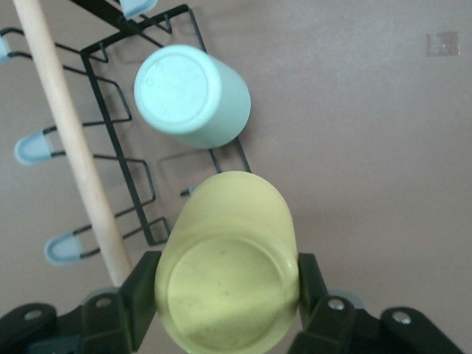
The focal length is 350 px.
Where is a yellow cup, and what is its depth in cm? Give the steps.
Position in the image: (227, 273)
Edge pixels: (158, 263), (296, 263)
Size in pixels = 296 - 158 = 138 px
True size: about 5.2 cm
Depth = focal length * true size / size in pixels = 350 * 5.2 / 138 = 13.2 cm
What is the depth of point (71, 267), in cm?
39.7
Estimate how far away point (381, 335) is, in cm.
10.3
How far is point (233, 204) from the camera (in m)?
0.15
